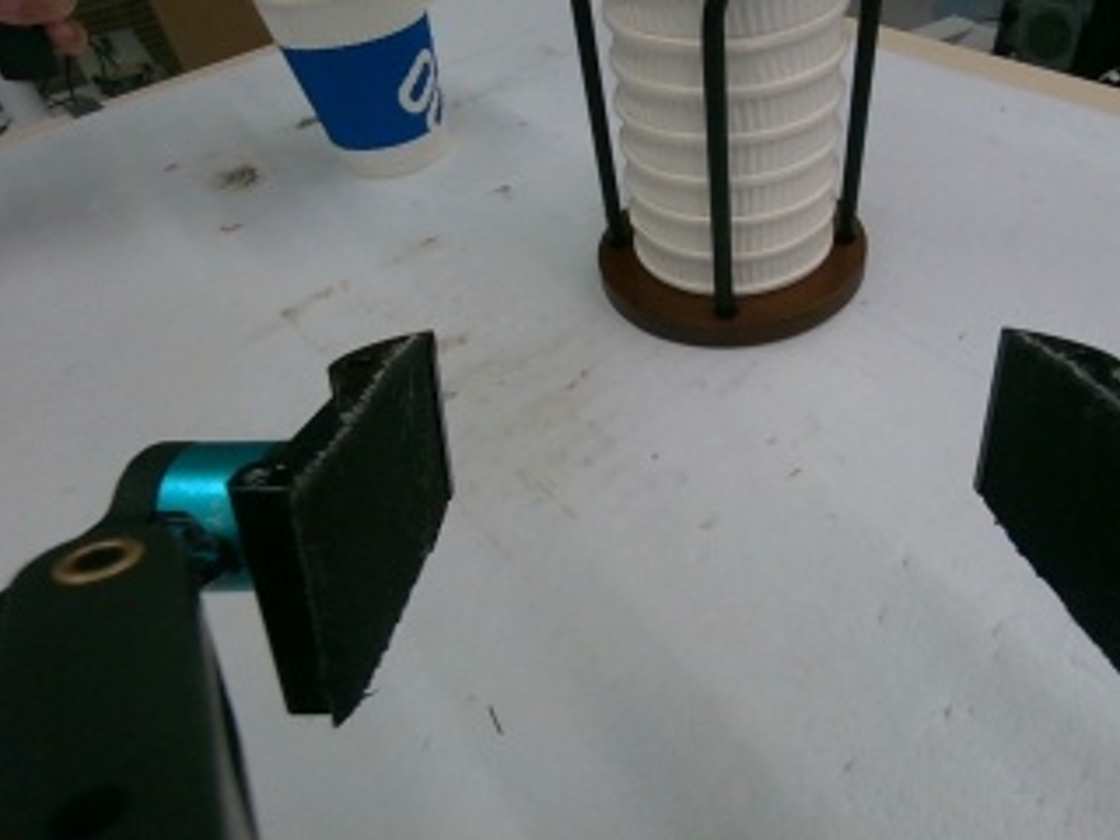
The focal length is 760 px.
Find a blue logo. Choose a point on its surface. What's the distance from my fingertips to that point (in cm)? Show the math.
Where the fingertips would meet: pixel (714, 463), depth ≈ 11.2 cm
Blue logo: pixel (369, 82), depth ≈ 35.7 cm
Ahead = object depth − fingertip depth = 35.7 − 11.2 = 24.5 cm
Right of the fingertips ≈ -14.3 cm
Down from the fingertips ≈ -16.5 cm
Straight-line distance = √(ahead² + right² + down²) = √(24.5² + (-14.3)² + (-16.5)²) = 32.8 cm
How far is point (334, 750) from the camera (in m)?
0.19
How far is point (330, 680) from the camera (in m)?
0.08
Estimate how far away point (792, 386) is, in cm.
26.1
